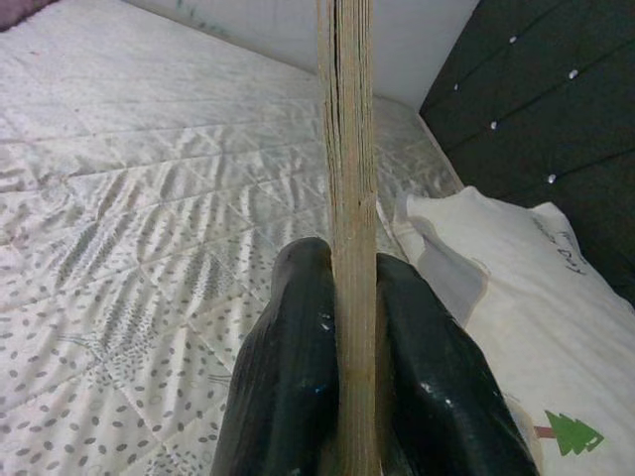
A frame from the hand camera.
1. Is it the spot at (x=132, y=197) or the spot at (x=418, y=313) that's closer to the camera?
the spot at (x=418, y=313)
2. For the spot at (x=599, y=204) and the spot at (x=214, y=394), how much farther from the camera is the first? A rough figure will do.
307 mm
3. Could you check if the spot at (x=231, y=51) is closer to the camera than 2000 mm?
yes
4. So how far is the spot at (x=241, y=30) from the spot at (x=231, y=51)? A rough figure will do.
105 mm
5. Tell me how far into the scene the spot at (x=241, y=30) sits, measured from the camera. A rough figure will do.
1251 mm
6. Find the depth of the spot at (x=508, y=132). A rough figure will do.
985 mm
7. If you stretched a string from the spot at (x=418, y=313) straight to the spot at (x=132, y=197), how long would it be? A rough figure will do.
606 mm
